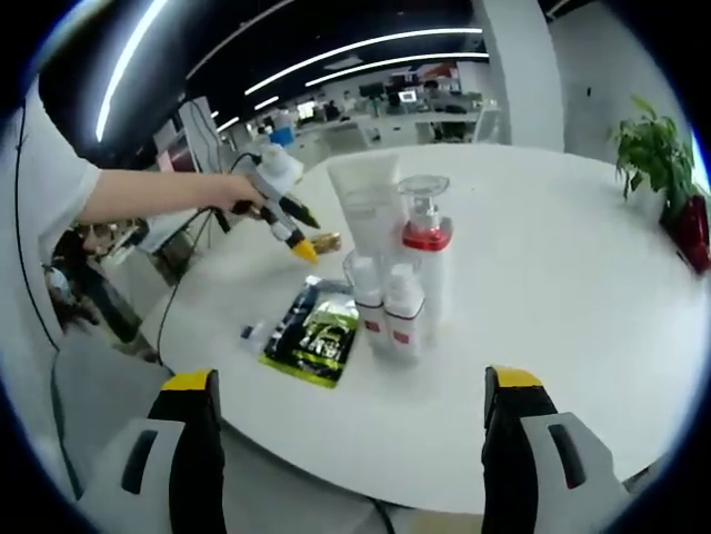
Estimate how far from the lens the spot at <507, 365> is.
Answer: Depth: 18.9 centimeters.
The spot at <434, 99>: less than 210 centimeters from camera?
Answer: nope
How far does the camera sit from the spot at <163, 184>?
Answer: 26.1 centimeters from the camera.
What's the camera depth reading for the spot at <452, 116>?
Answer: Roughly 211.1 centimeters from the viewpoint.
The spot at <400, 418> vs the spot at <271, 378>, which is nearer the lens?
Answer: Going with the spot at <400, 418>.
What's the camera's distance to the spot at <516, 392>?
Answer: Estimated at 6.6 centimeters.
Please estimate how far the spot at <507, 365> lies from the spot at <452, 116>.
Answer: ~284.5 centimeters
